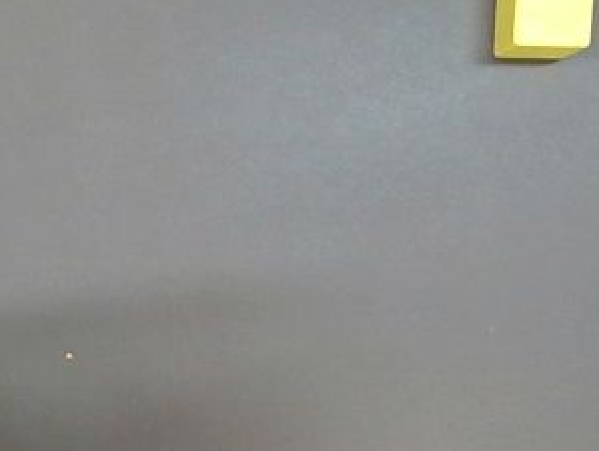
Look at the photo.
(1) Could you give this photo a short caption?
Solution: Object at the edge of a plain surface
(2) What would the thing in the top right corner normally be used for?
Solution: It looks like a toy block, which is normally used for stacking and building.
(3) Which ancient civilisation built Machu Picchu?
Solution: The Inca
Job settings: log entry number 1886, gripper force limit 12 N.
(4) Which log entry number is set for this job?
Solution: 1886
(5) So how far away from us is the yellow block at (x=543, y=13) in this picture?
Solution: 51.7 centimetres
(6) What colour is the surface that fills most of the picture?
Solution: The surface is grey.
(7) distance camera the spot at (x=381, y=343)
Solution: 57.0 centimetres
